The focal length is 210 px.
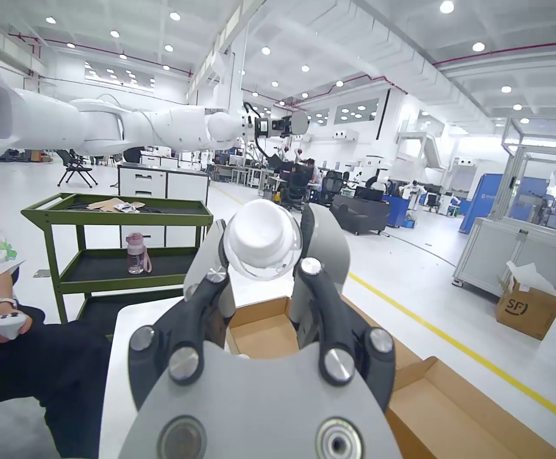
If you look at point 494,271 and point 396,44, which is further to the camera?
point 396,44

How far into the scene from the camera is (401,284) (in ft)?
6.75

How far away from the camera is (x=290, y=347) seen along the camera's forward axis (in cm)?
53.9

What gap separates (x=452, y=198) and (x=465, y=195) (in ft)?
1.05

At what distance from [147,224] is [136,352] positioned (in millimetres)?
935

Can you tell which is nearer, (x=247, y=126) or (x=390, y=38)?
(x=247, y=126)

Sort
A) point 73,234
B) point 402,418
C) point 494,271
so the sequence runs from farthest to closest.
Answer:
1. point 73,234
2. point 494,271
3. point 402,418

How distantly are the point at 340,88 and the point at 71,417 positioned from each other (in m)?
7.54

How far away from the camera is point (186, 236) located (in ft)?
6.27

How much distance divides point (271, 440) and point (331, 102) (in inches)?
301.87

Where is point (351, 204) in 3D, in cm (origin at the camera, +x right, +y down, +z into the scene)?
(139.3, -27.1, 363.0)

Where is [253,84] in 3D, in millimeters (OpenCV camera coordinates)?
(-580, -4270, 6438)

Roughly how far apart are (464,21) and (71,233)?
5.83 meters

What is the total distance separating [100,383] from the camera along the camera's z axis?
1.436 ft

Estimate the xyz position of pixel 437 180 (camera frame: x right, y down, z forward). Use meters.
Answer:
(4.864, -1.165, 5.844)

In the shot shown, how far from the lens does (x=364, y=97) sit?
19.410ft

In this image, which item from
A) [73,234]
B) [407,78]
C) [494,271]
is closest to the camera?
[494,271]

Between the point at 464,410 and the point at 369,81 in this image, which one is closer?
the point at 464,410

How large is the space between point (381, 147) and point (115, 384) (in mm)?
6592

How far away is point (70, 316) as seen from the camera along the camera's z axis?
3.692 feet

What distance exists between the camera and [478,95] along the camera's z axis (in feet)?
14.09

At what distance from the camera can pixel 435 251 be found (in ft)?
10.23

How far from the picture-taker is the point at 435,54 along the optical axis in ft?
11.61
